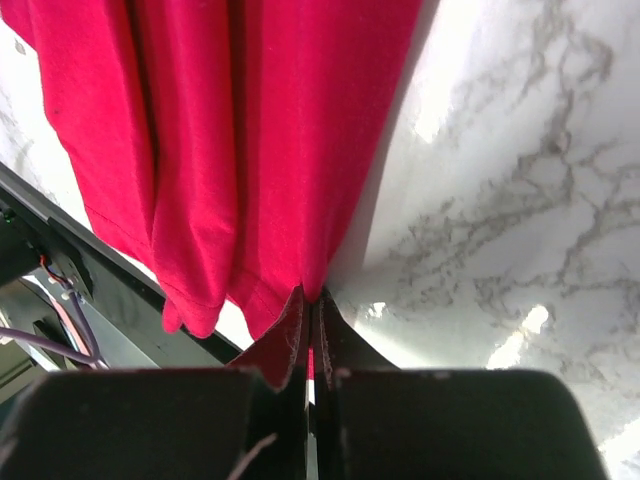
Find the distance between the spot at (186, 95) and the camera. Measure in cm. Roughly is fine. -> 12 centimeters
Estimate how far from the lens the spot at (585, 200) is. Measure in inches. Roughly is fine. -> 3 inches
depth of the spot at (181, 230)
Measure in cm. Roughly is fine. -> 17 centimeters
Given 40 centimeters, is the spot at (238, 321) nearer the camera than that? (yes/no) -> yes
